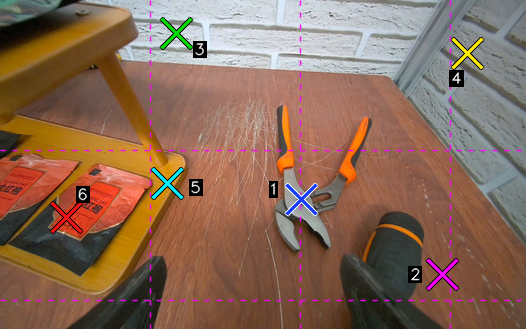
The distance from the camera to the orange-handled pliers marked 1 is 184 millimeters.
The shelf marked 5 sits 196 millimeters from the camera.
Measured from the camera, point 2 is 163 millimeters away.
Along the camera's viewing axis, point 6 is 163 millimeters out.
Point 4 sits 265 millimeters from the camera.
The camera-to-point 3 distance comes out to 356 millimeters.
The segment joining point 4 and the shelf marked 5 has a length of 436 millimeters.
